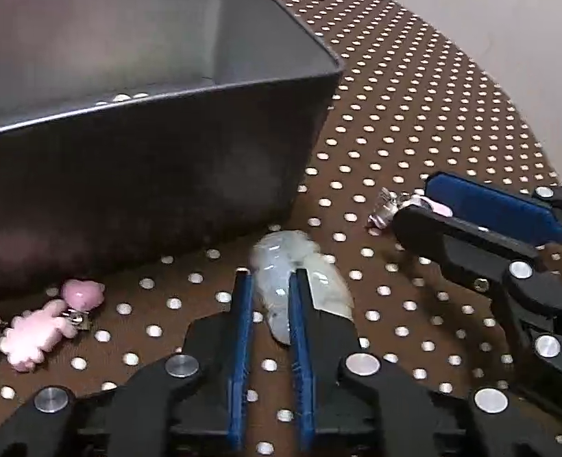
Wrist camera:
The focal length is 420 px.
the surface at (506, 114) depth value (cm) = 25.4
farther of the surface at (499, 70) and the surface at (81, 377) = surface at (499, 70)
distance from camera to the surface at (278, 302) (cm) = 13.2
closer to camera (the surface at (471, 158) vs the surface at (465, 228)) = surface at (465, 228)
the surface at (275, 208) distance to camera (cm) = 15.0
